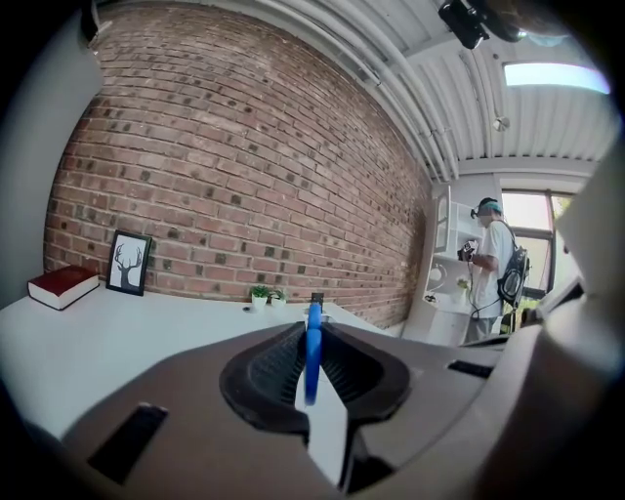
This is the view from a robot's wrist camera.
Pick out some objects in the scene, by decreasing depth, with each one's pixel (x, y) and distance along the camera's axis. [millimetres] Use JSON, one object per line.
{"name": "small potted plant", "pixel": [278, 297], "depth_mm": 592}
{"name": "small potted plant", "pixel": [261, 294], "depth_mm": 556}

